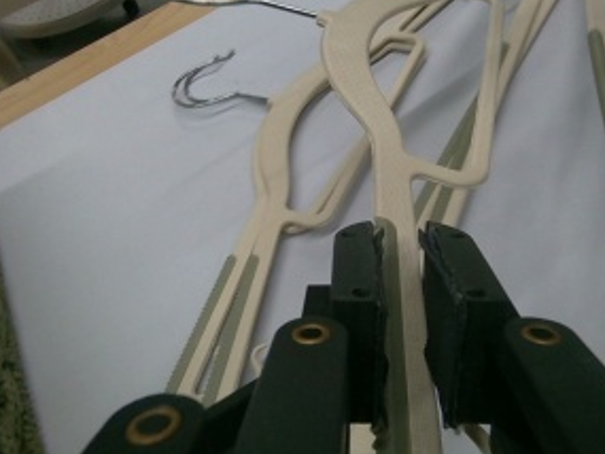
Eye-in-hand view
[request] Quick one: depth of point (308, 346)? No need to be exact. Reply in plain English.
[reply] The distance from the camera to point (308, 346) comes out to 70 mm.
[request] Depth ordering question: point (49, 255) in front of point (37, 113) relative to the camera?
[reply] yep
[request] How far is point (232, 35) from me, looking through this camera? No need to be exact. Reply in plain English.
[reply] The camera sees point (232, 35) at a depth of 352 mm.
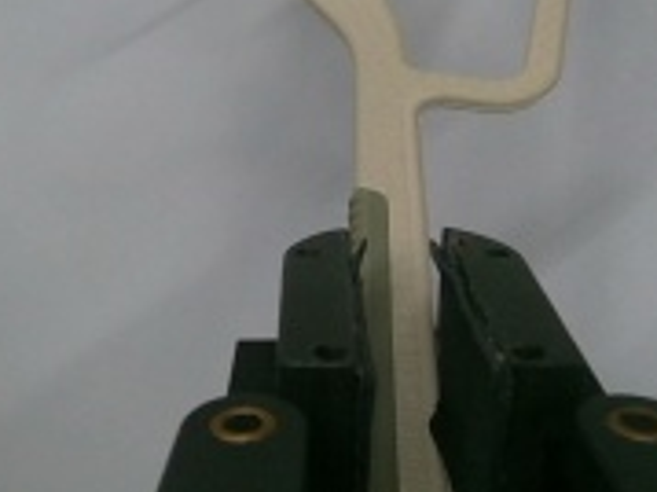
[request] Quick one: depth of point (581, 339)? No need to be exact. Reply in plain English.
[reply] The distance from the camera to point (581, 339) comes out to 164 mm.
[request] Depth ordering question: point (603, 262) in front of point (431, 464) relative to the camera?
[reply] nope
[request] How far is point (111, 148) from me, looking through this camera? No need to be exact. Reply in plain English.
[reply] The camera sees point (111, 148) at a depth of 209 mm.
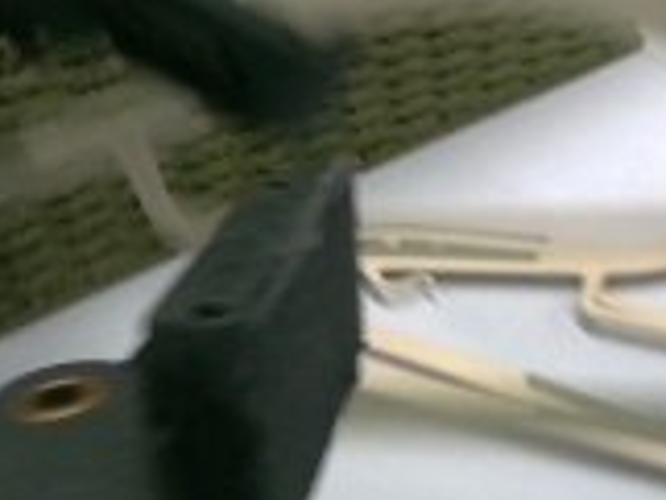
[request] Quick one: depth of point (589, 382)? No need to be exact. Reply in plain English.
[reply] The distance from the camera to point (589, 382) comes out to 320 mm.
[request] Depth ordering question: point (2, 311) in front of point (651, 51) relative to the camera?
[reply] yep
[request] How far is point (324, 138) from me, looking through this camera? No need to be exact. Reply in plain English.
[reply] The camera sees point (324, 138) at a depth of 434 mm.
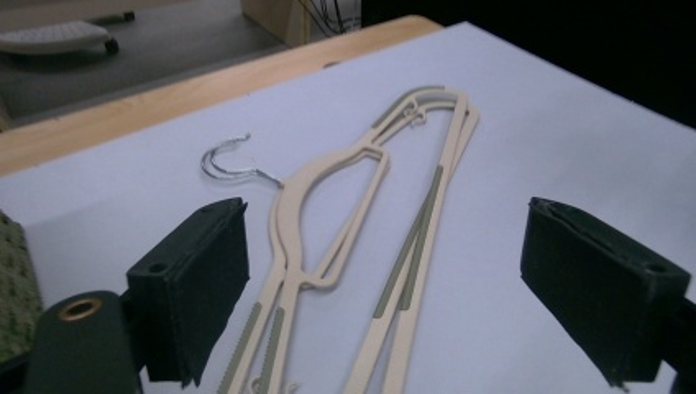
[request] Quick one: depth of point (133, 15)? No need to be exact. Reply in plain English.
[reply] The distance from the camera to point (133, 15) comes out to 1811 mm.
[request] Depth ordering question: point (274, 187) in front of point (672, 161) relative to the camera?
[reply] yep
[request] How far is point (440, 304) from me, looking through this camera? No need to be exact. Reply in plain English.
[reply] The camera sees point (440, 304) at a depth of 246 mm.
